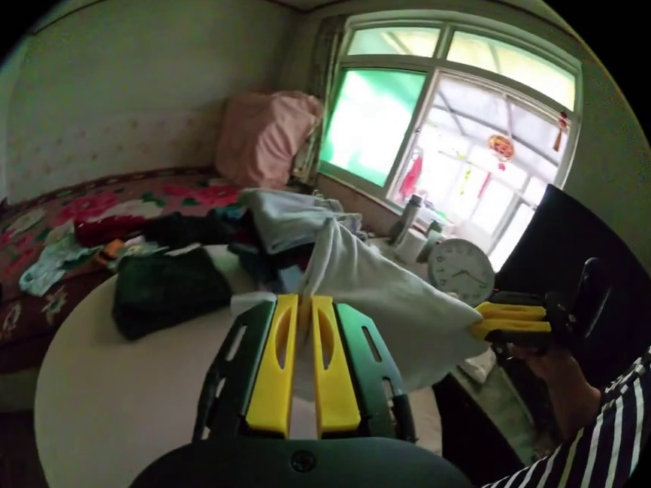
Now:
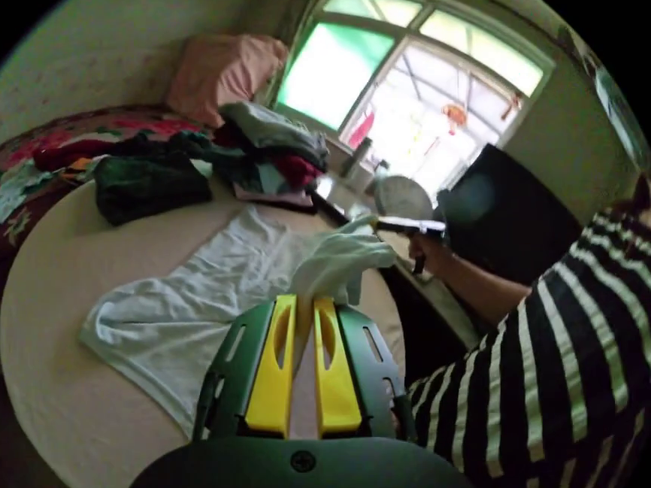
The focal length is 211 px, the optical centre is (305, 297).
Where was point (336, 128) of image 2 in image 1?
[382, 184]
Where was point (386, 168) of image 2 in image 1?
[438, 230]
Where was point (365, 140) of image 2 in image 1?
[413, 199]
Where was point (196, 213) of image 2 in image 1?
[215, 325]
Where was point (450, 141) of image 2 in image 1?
[502, 177]
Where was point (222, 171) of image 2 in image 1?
[248, 265]
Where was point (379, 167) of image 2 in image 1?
[430, 231]
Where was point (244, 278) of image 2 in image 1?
hidden
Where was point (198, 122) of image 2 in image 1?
[242, 187]
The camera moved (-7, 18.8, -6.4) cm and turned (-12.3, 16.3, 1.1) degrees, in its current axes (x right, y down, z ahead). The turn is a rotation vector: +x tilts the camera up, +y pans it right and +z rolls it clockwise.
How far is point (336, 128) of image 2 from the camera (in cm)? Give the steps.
Same point in image 1: (382, 184)
Lens distortion: too large to triangulate
Depth by eye: about 123.3 cm
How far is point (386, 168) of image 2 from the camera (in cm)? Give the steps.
Same point in image 1: (438, 230)
Lens distortion: too large to triangulate
Depth by eye: about 100.3 cm
